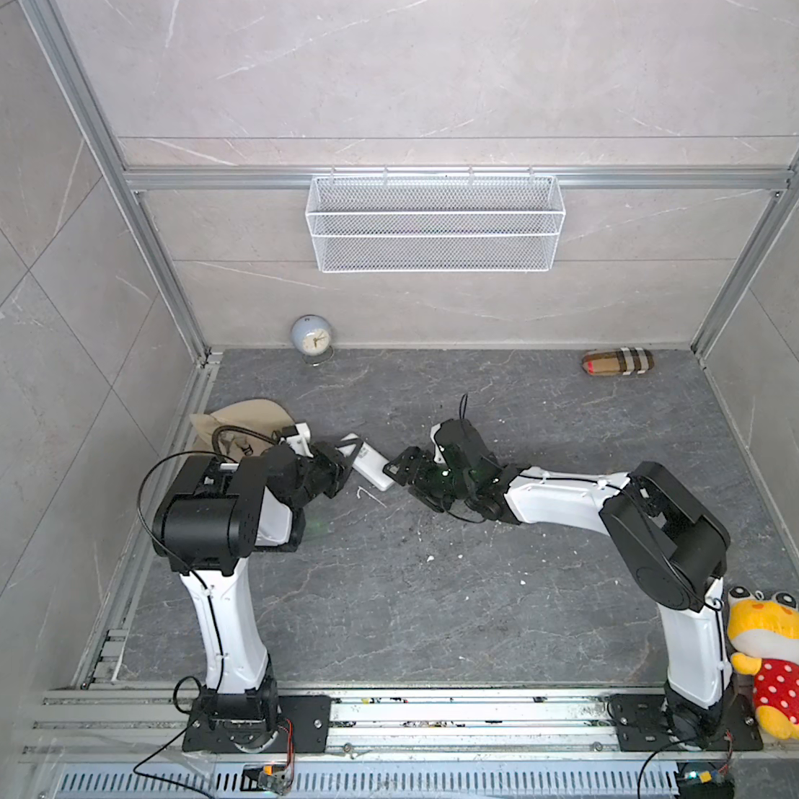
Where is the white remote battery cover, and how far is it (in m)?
(360, 489), 0.994 m
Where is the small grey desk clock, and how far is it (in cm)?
(311, 335), 115.9 cm
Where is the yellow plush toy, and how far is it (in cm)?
(774, 642), 76.8 cm
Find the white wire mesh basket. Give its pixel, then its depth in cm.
(351, 233), 95.3 cm
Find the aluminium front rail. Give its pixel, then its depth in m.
(69, 723), 0.763 m
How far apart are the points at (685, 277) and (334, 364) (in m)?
0.784
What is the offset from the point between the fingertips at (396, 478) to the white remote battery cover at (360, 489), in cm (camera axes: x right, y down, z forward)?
-7.2, 3.0, 5.7
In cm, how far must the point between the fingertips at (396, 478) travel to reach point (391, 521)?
8.3
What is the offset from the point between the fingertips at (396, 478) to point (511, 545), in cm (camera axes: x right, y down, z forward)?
20.4, 11.7, -0.9
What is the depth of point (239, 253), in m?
1.066
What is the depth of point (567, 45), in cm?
78.5
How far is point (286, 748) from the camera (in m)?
0.725
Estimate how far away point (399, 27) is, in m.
0.762
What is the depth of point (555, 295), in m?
1.158
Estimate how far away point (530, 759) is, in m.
0.728
